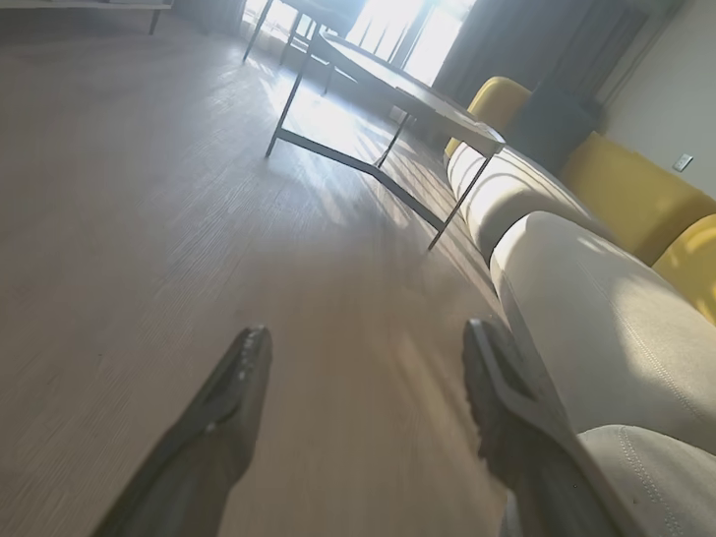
**Compared to the pale sofa at (x=637, y=329), how much farther from the lens is the metal-legged coffee table at (x=412, y=95)? [m] No need to be exact.**
0.5

**Compared to the point at (x=689, y=501), how much farther from the lens is the point at (x=683, y=232)? [m] No need to be exact.**
1.3

**Compared to the point at (x=679, y=505), how much farther from the lens is the point at (x=333, y=121)? [m] No need to be exact.**
2.3

**Compared to the point at (x=508, y=119), how much farther from the lens is the point at (x=530, y=26)? [m] No need to be exact.**
0.6

**Taking depth into account, what's the distance between the point at (x=683, y=232) and the pale sofa at (x=637, y=329)? [m] No need to be exact.**
1.1

